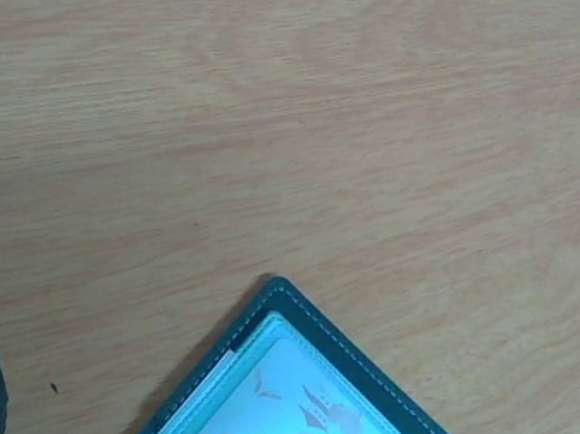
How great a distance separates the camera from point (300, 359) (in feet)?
0.691

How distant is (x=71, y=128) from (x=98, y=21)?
0.042 metres

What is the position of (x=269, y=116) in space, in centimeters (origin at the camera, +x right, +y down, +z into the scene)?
(-0.7, -3.7, 24.2)

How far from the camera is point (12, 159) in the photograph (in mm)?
203

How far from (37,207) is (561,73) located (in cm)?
24.1

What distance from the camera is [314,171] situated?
0.796 ft

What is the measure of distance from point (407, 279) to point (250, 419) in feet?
0.253

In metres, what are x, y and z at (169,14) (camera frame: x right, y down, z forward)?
(-0.044, -0.073, 0.239)

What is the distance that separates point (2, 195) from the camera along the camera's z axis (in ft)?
0.654

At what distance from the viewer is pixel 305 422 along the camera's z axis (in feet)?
0.674

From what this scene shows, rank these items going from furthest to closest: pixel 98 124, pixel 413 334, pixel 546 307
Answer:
pixel 546 307 > pixel 413 334 > pixel 98 124

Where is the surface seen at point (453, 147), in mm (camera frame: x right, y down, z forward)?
(67, -29, 271)

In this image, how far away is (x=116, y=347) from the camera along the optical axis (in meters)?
0.199

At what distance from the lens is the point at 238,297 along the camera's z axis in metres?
0.218

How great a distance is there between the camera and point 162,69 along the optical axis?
232mm

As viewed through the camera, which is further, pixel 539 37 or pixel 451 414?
pixel 539 37

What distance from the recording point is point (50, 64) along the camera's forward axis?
0.217 m

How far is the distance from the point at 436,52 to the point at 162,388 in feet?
0.580

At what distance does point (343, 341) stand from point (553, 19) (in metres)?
0.204

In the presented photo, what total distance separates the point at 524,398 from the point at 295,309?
3.70 inches

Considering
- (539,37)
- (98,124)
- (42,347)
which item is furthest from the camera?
(539,37)

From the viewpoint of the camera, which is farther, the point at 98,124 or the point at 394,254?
the point at 394,254

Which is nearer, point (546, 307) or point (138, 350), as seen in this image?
point (138, 350)
